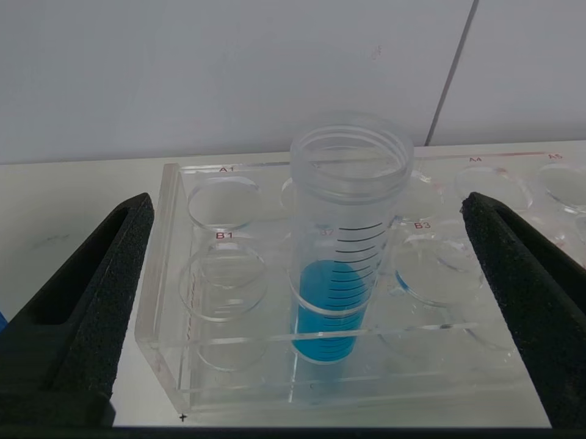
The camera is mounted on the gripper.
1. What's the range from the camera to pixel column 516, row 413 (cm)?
~18.8 centimetres
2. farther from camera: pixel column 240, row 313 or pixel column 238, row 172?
Pixel column 238, row 172
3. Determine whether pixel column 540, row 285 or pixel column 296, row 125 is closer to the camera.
Pixel column 540, row 285
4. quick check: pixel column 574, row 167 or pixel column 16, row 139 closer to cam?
Pixel column 16, row 139
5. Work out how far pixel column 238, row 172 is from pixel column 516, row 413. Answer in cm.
~21.0 centimetres
